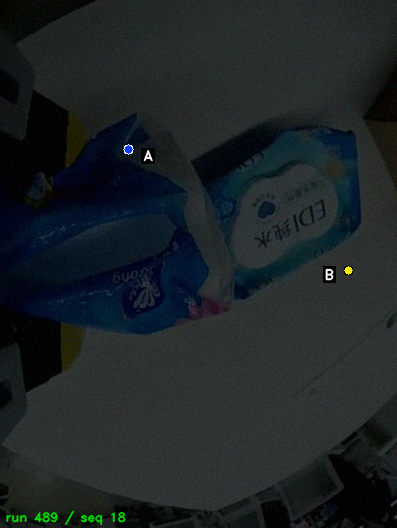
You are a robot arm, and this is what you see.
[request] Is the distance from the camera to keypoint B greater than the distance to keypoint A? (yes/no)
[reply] yes
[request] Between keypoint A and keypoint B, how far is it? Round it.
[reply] 32 centimeters
